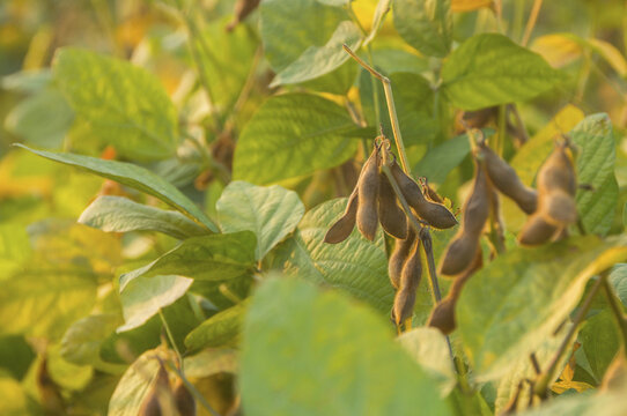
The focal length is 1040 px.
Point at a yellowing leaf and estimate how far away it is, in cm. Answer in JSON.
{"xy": [558, 49], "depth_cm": 73.6}
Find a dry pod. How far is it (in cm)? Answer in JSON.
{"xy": [469, 227], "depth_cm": 38.9}
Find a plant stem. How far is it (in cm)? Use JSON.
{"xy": [389, 108], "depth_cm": 41.9}
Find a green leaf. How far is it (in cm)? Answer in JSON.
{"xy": [131, 179], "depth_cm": 47.2}
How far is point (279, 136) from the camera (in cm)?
57.4
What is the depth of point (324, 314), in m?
0.330
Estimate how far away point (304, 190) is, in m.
0.683
